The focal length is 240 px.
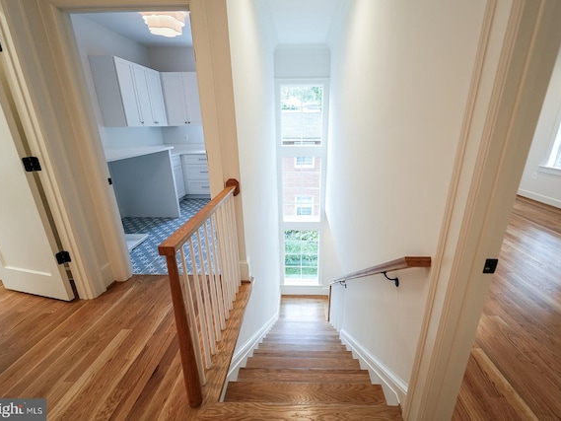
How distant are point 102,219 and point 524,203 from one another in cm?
630

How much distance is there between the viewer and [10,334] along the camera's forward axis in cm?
171

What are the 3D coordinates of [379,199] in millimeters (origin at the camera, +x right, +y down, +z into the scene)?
(698, -77, 1657)

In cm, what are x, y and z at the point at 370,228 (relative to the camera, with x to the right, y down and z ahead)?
(73, 14, 190)

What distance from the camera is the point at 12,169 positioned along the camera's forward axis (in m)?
1.72

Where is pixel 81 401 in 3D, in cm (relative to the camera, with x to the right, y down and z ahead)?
(-101, 97, 129)

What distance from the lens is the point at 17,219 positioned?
1.85 meters

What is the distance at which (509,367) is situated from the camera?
1387 mm

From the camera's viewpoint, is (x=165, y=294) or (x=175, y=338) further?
(x=165, y=294)

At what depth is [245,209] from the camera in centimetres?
199

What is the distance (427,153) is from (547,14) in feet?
1.67

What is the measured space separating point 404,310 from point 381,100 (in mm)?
1331

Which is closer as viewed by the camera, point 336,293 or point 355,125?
point 355,125

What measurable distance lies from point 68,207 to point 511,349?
3205mm

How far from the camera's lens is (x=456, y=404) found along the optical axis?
1246 millimetres

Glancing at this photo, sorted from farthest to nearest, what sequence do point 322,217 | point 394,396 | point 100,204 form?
1. point 322,217
2. point 100,204
3. point 394,396

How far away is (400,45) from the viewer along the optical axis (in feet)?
4.20

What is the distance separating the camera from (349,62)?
8.45 ft

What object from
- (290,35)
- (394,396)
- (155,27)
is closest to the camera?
(394,396)

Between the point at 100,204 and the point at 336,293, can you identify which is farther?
the point at 336,293

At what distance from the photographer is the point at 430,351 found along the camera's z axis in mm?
975

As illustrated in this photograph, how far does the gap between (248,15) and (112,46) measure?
9.12 feet

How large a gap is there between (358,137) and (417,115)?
1.20m
